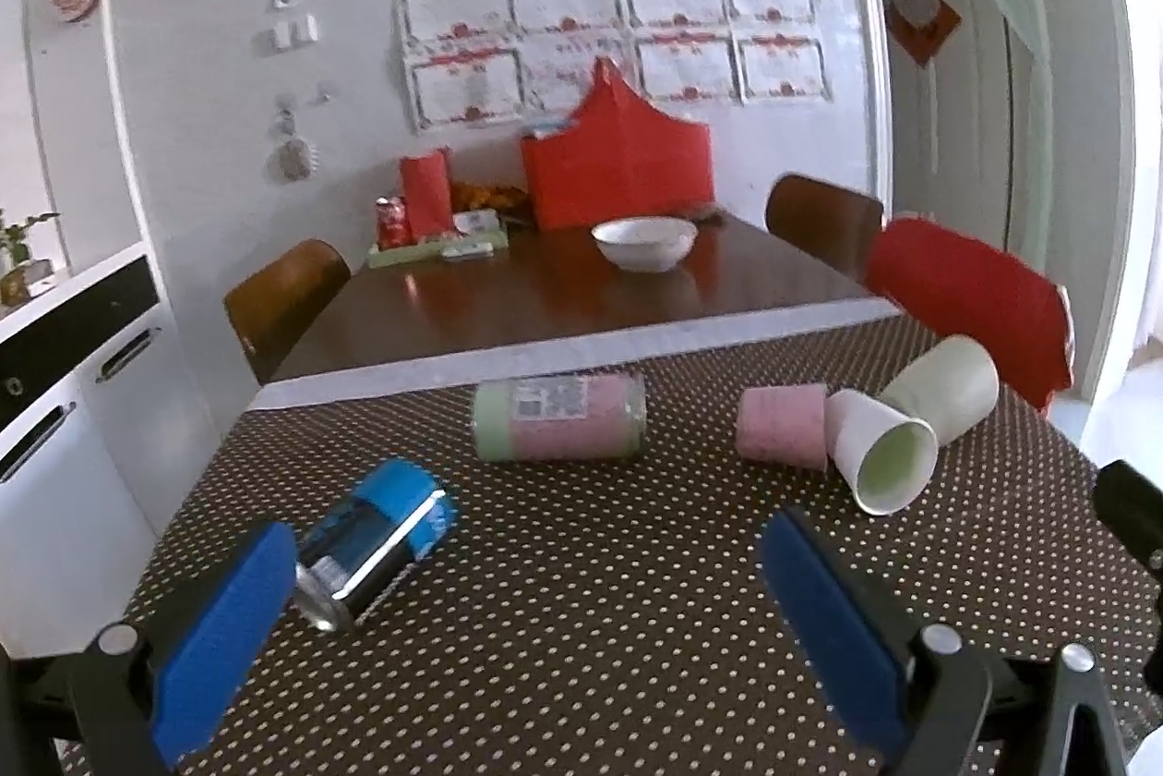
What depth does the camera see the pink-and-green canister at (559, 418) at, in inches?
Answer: Looks like 17.2 inches.
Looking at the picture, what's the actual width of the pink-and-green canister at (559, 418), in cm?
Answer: It's about 6.7 centimeters across.
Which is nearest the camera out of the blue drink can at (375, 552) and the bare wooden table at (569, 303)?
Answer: I'd say the blue drink can.
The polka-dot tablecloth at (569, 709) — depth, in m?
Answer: 0.263 meters, roughly.
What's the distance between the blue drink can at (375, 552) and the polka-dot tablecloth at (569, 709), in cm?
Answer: Looks like 14.9 centimeters.
